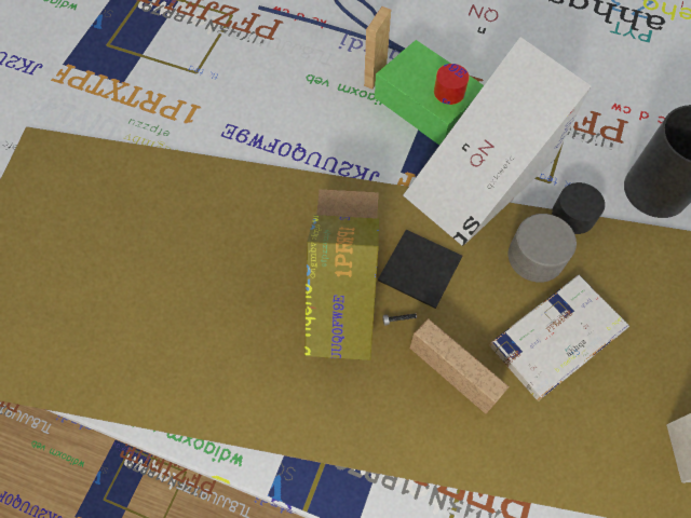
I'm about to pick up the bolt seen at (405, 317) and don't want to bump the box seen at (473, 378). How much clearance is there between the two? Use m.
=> 0.012 m.
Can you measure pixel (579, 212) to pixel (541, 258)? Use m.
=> 0.058 m.
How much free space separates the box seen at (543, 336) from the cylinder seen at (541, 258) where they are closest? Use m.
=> 0.010 m.
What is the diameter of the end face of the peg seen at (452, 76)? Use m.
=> 0.026 m.
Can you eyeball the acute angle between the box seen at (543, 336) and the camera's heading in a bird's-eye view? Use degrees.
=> 53°.
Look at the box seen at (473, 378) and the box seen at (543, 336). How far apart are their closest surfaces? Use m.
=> 0.020 m.
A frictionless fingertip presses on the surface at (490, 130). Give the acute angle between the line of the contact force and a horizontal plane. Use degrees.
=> 51°.
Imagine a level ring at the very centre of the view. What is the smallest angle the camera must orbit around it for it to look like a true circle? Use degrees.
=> 26°.
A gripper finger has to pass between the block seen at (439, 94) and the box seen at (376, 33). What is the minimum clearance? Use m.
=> 0.007 m.
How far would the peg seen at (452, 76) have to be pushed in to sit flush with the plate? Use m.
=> 0.019 m.
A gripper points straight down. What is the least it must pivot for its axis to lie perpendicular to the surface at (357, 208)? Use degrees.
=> 0°.
